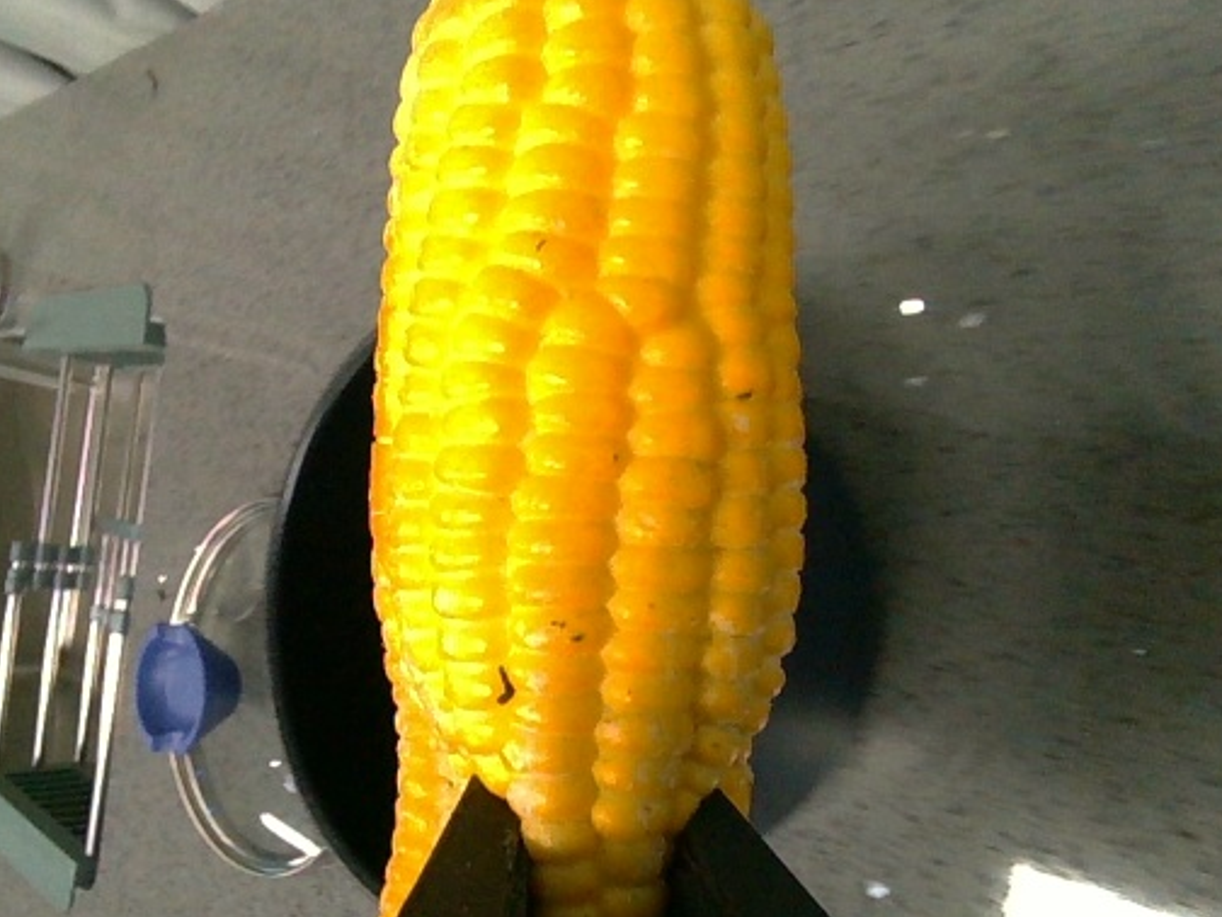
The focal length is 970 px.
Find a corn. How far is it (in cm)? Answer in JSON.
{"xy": [587, 464], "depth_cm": 8.2}
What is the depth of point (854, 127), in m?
0.262
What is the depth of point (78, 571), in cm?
61.4
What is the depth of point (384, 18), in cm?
41.1
